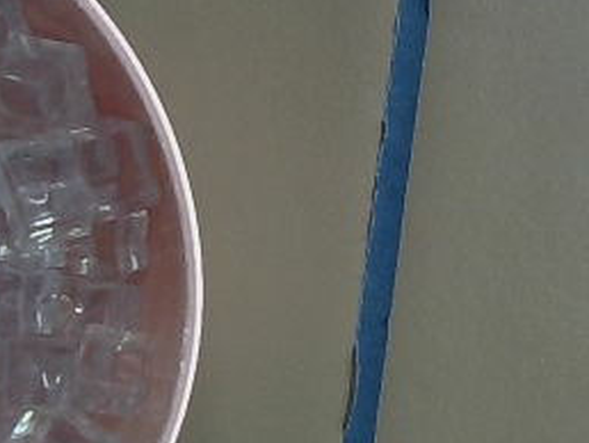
Estimate the camera's range to pixel column 558, row 441. (Unit: millimetres)

336 mm.

pixel column 174, row 113 further than 430 mm from cam

Nope.

Estimate the distance from the camera to pixel column 366, row 419. (Unit: millimetres)

339 mm.

depth from camera for pixel column 396, row 192
(Unit: millimetres)

333 mm.

i need the depth for pixel column 498, row 113
(Unit: millimetres)

330 mm.

